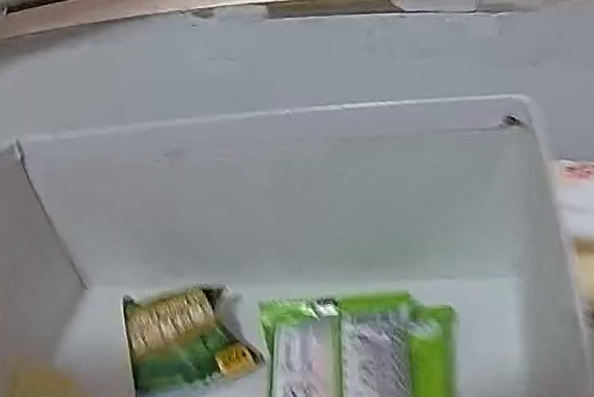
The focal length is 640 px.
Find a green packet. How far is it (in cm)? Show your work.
Location: (182, 345)
Endpoints: (184, 289), (199, 390)
Size in the image = √((199 − 184)² + (390 − 289)²) = 102 px
True size ≈ 5.6 cm
Depth = focal length × true size ÷ size in the image = 640 × 5.6 ÷ 102 = 35.1 cm
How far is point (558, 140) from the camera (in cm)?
42.1
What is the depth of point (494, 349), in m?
0.319
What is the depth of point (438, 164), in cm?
31.1
